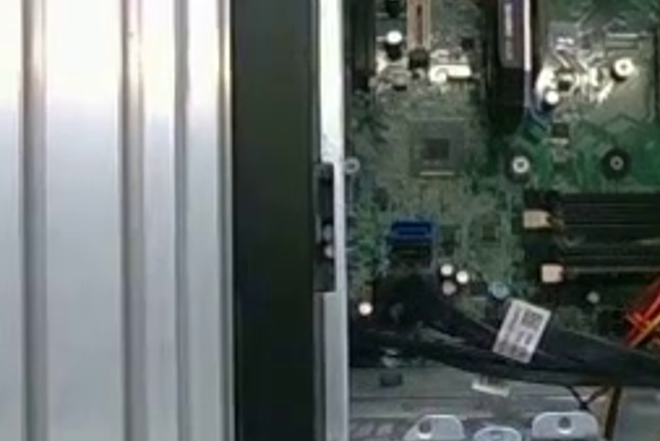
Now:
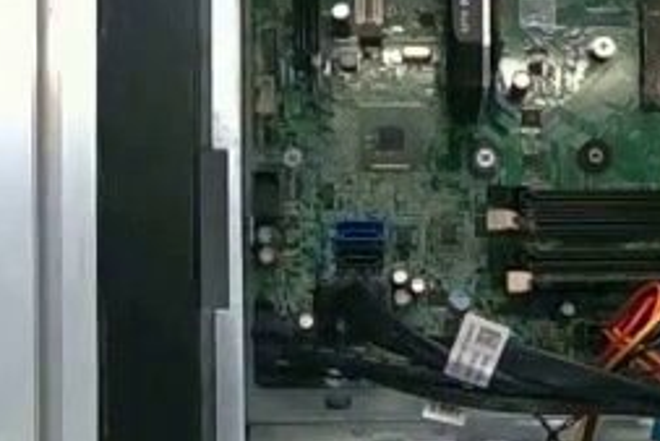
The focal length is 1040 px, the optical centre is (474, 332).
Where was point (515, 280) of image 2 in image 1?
[548, 272]
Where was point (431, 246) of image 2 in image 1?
[472, 243]
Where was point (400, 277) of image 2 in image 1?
[447, 270]
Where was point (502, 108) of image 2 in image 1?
[534, 121]
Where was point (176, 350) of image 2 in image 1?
[295, 324]
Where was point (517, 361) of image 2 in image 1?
[555, 340]
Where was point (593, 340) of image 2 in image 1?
[617, 324]
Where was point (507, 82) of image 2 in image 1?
[539, 99]
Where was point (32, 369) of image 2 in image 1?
[119, 352]
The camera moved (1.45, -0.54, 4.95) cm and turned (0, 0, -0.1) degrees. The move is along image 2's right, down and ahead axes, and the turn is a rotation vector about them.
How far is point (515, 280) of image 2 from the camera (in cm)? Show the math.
In image 1: (548, 272)
Lens distortion: small
Corrected for the turn = (548, 272) rotated by (0, 0, 0.1) degrees = (548, 272)
Parallax in x = 548 − 515 = 33 px
Pixels from centre = 548 − 474 = 74 px
Depth = (focal length × move right − pixels from centre × move ahead) ÷ parallax = (1040 × 1.45 − 74 × 4.95) ÷ 33 = (1508 − 366.3) ÷ 33 = 1141.7 ÷ 33 = 34.6 cm
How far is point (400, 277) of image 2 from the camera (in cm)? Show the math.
In image 1: (447, 270)
Lens distortion: small
Corrected for the turn = (447, 270) rotated by (0, 0, 0.1) degrees = (447, 270)
Parallax in x = 447 − 400 = 47 px
Pixels from centre = 447 − 474 = -27 px
Depth = (focal length × move right − pixels from centre × move ahead) ÷ parallax = (1040 × 1.45 − (-27) × 4.95) ÷ 47 = (1508 − (-133.65)) ÷ 47 = 1641.65 ÷ 47 = 34.9 cm
